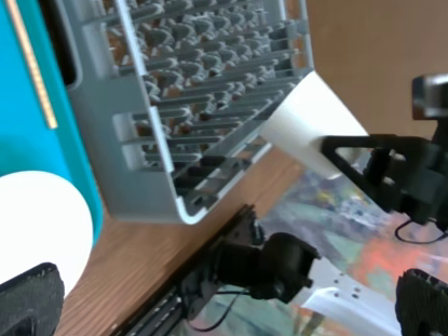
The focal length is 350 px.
**Question:** With respect to the gripper, is the white cup at (312, 117) located on the left or on the right? Reply in plain English.
**Answer:** It's right for the white cup at (312, 117).

**Question:** my fingertips and the grey dish rack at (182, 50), less than 0.26 m apart? (yes/no)
**Answer:** no

**Question:** How much approach distance remains between the fingertips and the white cup at (312, 117)? (in m) Reply in plain English.
**Answer:** About 0.219 m.

